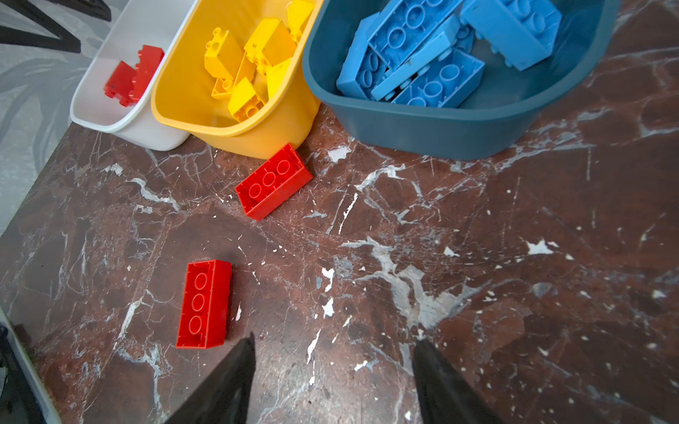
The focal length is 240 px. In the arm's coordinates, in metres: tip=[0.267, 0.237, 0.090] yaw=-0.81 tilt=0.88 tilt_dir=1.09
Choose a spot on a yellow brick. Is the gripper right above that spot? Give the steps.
Yellow brick: at (225, 52)
Where the gripper would land: (371, 331)
Gap right in the picture ≈ -0.123 m
Gap up in the picture ≈ 0.246 m
Picture right, in the arm's axes = (cos(yaw), sin(yaw)) = (cos(-0.81), sin(-0.81)) = (0.689, -0.724)
Picture up, in the arm's axes = (-sin(yaw), cos(yaw)) = (0.724, 0.689)
Move = gap right × picture right + gap up × picture up = -0.123 × (0.689, -0.724) + 0.246 × (0.724, 0.689) = (0.093, 0.259) m
New position = tip + move = (0.267, 0.237) + (0.093, 0.259) = (0.360, 0.496) m
Distance to move = √(0.093² + 0.259²) = 0.275 m
Lined up (within 0.02 m)? 0.275 ≥ 0.02, so no
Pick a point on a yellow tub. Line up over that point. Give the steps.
Yellow tub: at (185, 106)
Where the gripper would land: (371, 331)
Gap right in the picture ≈ -0.178 m
Gap up in the picture ≈ 0.206 m
Picture right, in the arm's axes = (cos(yaw), sin(yaw)) = (cos(-0.81), sin(-0.81)) = (0.689, -0.724)
Picture up, in the arm's axes = (-sin(yaw), cos(yaw)) = (0.724, 0.689)
Move = gap right × picture right + gap up × picture up = -0.178 × (0.689, -0.724) + 0.206 × (0.724, 0.689) = (0.027, 0.271) m
New position = tip + move = (0.267, 0.237) + (0.027, 0.271) = (0.294, 0.508) m
Distance to move = √(0.027² + 0.271²) = 0.272 m
Lined up before the move (within 0.02 m)? 0.272 ≥ 0.02, so no
